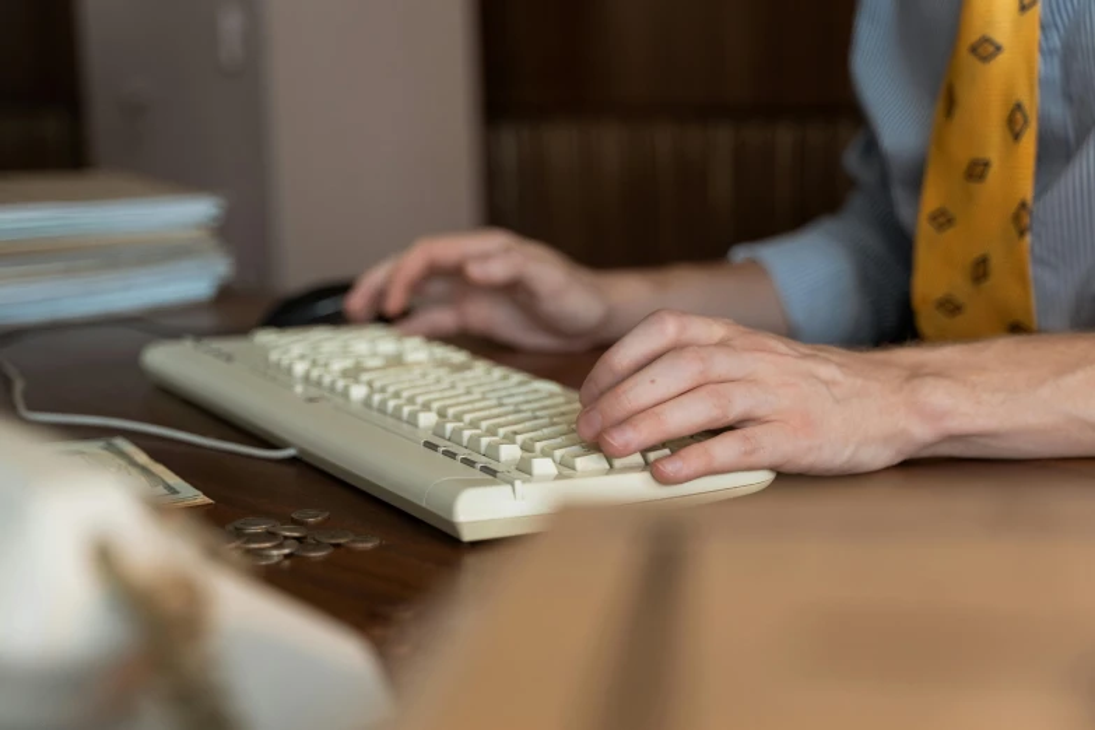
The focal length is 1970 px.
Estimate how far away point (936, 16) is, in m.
1.39
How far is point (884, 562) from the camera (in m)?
0.69
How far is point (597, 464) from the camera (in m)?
1.02
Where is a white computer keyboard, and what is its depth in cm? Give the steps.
Position in the image: (421, 425)
Edge pixels: (147, 353), (762, 487)
Size in pixels = √((762 - 147)² + (487 - 353)²) = 629 px
True size ≈ 35.7 cm
Distance from the camera = focal length × true size / size in pixels = 1970 × 35.7 / 629 = 111.8 cm
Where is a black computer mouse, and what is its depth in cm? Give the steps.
Position in the image: (312, 308)
Edge pixels: (262, 319), (390, 319)
Size in pixels = 390 - 262 = 128 px
True size ≈ 10.1 cm
Distance from the camera = focal length × true size / size in pixels = 1970 × 10.1 / 128 = 155.4 cm
